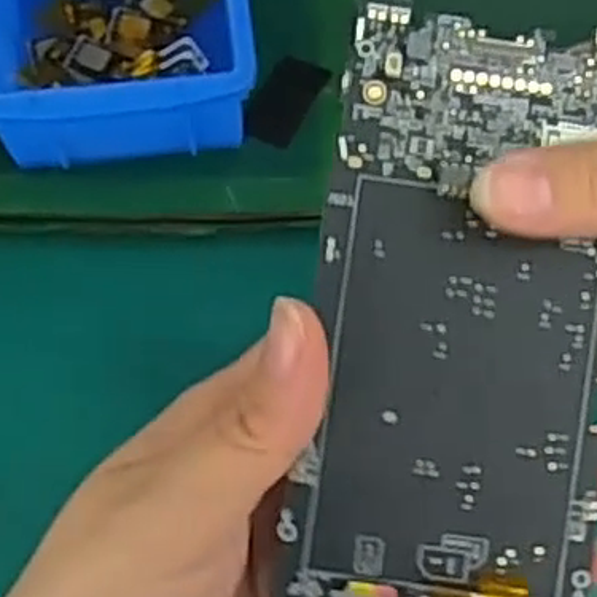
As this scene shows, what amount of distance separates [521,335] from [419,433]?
0.108 feet

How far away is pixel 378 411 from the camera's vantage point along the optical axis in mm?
241

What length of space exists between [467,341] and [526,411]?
21 millimetres

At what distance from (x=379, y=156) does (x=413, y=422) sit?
0.06 metres

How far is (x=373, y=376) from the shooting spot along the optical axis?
24.1 cm

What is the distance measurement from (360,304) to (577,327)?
50mm

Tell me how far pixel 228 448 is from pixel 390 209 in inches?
2.59

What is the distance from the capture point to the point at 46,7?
41.1 cm

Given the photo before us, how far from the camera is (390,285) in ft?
0.79

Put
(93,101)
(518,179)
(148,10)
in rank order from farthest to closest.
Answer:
(148,10), (93,101), (518,179)

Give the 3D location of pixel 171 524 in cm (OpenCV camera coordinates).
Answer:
(-2.7, 4.8, 22.5)

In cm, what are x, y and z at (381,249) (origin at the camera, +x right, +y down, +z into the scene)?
(1.9, -1.1, 24.0)

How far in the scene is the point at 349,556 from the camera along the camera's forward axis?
0.24 meters

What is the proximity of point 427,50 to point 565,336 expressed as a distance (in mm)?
74

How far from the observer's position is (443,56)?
9.38 inches

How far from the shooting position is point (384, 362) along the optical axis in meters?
0.24

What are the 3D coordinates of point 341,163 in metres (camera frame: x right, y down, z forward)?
(0.010, -0.031, 0.239)

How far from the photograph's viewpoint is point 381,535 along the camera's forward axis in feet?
0.80

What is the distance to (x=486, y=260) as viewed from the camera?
0.24m

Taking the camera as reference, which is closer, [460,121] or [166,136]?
[460,121]

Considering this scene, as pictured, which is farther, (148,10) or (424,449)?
(148,10)

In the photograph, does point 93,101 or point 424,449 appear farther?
point 93,101

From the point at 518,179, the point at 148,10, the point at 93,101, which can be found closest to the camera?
the point at 518,179
